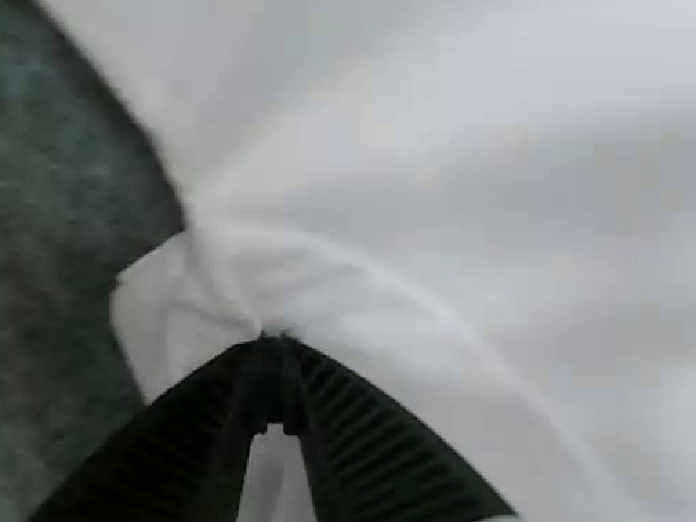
Point (361, 496) vs point (220, 356), which is nearer the lens?
Answer:
point (361, 496)
Point (522, 455) closer than 9 cm to the lens? Return a boolean.
Answer:
false
Work out how much farther point (292, 373) lies from the camera than point (95, 20) does. [centimetres]
Answer:
2.0 cm
At what distance from the camera does point (171, 127) appear in centimetres?
Answer:
10.7 cm
depth of point (214, 142)
[centimetres]
Answer:
11.0 cm
Calculate the distance from point (361, 496) to point (522, 455). [centimetres]
Answer:
7.0 cm
